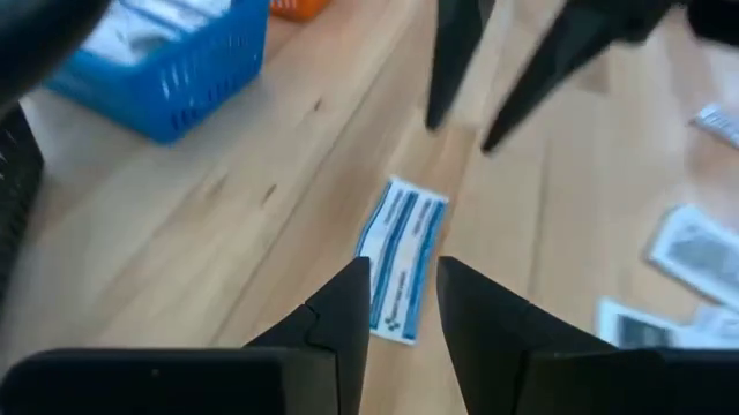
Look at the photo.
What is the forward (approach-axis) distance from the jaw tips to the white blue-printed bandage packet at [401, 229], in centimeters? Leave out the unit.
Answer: 8.6
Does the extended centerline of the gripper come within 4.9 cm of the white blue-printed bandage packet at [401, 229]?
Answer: Yes.
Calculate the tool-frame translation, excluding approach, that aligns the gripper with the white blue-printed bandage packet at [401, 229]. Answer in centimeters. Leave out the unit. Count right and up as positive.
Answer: [0.5, -2.1]
